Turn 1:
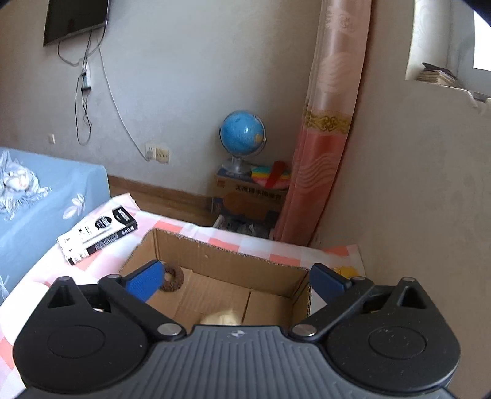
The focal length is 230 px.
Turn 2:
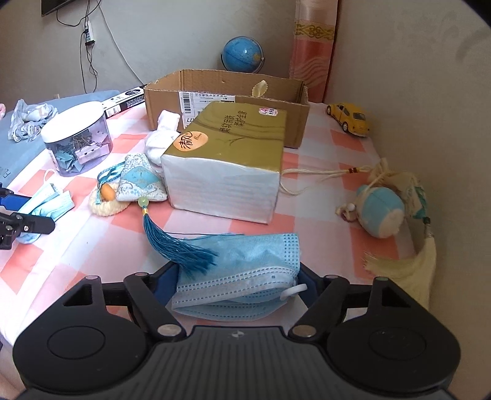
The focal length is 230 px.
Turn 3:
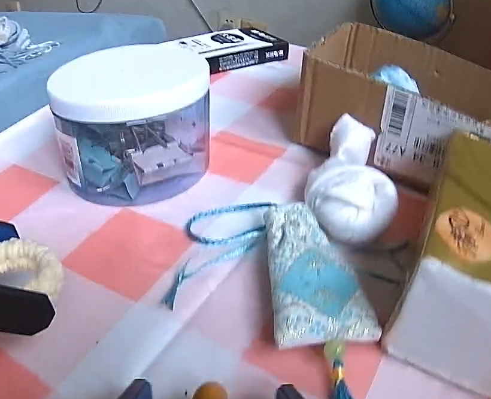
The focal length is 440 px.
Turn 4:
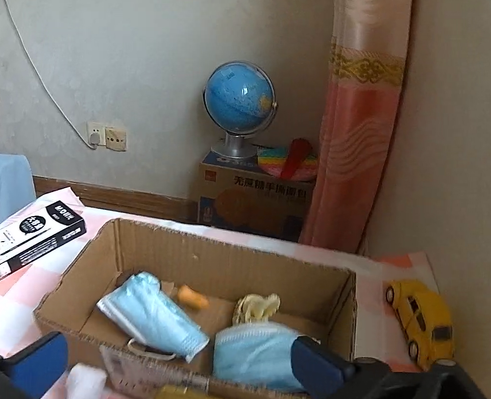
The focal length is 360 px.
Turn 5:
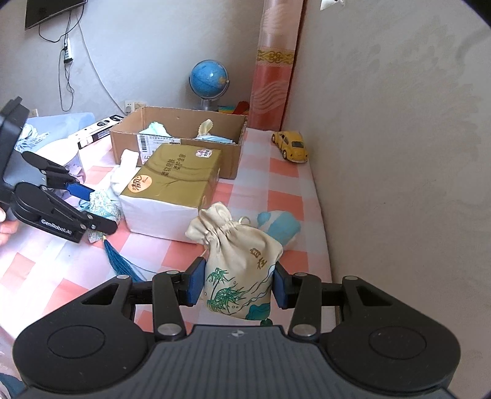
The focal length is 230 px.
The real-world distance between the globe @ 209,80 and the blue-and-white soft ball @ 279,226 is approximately 101 cm.
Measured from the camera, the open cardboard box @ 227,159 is 34 cm away.
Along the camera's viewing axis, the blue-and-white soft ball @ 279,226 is 25 cm out.
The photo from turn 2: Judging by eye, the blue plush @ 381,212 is 17 cm from the camera.
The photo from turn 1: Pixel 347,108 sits 59 cm from the camera.
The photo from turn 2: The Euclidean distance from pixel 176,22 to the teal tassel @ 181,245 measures 139 cm.
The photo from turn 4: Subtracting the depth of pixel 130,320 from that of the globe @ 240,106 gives 71 cm.
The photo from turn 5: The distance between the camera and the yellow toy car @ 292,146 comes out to 43 cm.
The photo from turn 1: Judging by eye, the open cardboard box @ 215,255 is 30 cm from the camera.
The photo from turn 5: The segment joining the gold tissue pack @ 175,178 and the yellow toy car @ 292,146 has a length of 26 cm.
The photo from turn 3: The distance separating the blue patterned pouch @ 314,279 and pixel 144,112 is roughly 12 cm.
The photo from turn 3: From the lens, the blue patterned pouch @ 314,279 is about 19 cm away.
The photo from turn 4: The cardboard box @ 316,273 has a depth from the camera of 30 cm.
